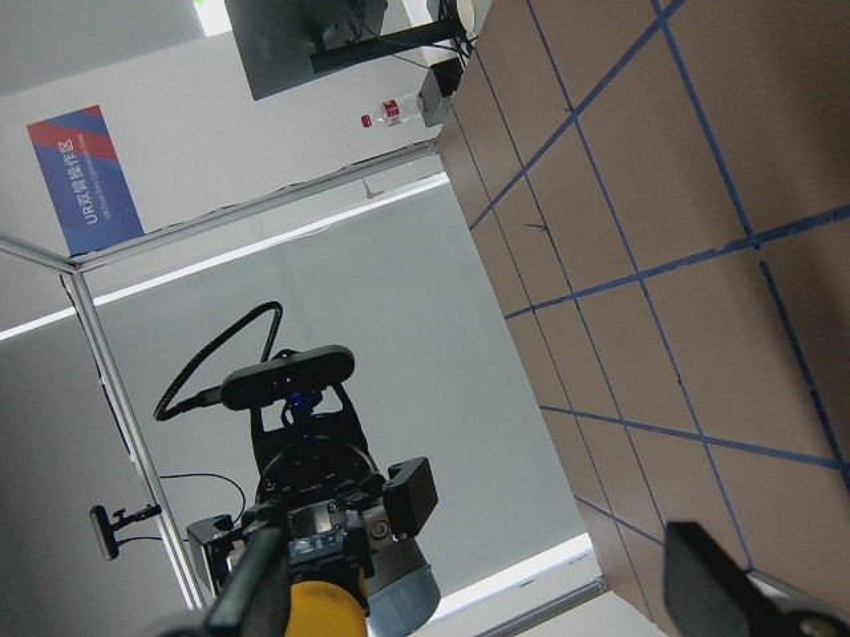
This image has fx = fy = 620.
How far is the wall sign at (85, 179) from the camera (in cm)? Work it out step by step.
True span ~ 30.2 cm
Opposite edges: (49, 192), (120, 167)
Apparent span = sqrt((120 - 49)**2 + (192 - 167)**2) = 75 px
Depth = focal length * true span / apparent span = 620 * 30.2 / 75 = 249.7 cm
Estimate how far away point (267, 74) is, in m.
1.334
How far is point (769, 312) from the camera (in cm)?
62.9
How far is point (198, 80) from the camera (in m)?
2.618
